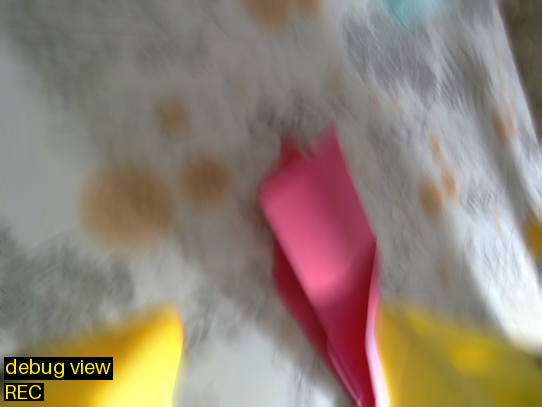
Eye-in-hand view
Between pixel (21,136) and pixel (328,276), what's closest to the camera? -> pixel (21,136)
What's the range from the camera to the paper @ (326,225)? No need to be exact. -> 20 cm
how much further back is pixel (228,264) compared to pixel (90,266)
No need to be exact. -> 4 cm
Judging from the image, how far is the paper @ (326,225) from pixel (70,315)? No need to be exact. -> 13 cm
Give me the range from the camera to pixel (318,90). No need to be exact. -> 24 cm
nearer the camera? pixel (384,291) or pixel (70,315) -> pixel (70,315)
